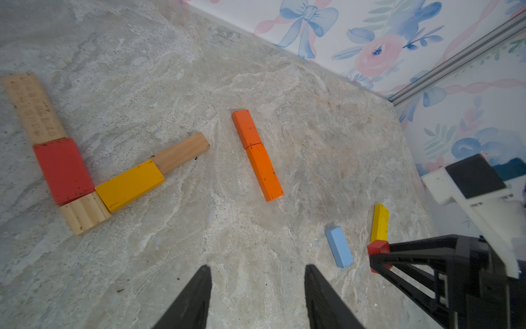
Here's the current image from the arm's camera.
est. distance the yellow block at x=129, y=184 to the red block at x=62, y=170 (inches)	2
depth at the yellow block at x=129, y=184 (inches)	8
